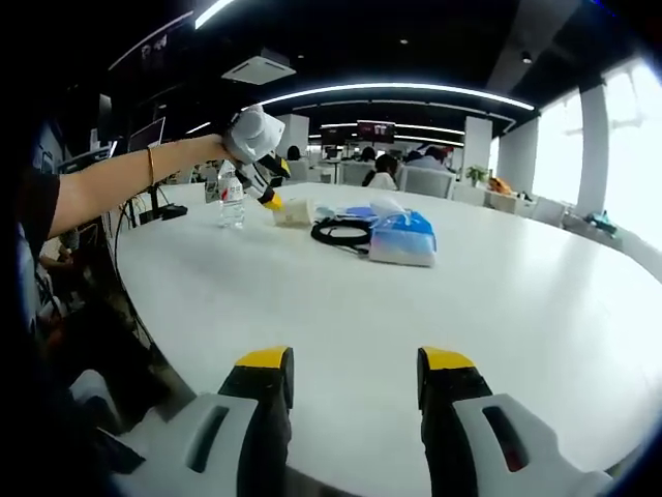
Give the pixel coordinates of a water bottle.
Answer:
(232, 197)

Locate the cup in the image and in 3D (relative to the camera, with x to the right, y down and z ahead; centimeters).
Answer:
[295,213], at (-11.0, -8.2, 45.9)

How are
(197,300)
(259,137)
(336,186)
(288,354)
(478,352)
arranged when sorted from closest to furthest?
(288,354) < (478,352) < (197,300) < (259,137) < (336,186)

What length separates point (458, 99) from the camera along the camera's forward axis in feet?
12.237

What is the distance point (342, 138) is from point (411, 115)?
6.686ft

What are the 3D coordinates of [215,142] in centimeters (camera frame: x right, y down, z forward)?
(-20.0, -16.8, 26.0)

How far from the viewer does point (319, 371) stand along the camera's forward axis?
151 millimetres

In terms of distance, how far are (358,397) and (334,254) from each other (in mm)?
249

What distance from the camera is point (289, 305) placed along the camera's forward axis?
0.226 metres

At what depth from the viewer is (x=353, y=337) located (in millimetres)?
188

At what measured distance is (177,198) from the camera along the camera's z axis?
5.194 feet

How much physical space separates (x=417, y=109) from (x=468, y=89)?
1798 millimetres

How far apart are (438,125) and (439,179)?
4.487 meters

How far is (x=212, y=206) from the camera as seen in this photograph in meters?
0.726

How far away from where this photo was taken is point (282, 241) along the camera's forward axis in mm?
401

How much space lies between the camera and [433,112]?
4.606 m

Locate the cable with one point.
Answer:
(341, 234)

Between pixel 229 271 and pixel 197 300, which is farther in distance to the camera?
pixel 229 271

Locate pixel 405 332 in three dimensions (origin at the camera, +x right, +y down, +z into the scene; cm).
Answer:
(5.7, 7.7, 19.4)
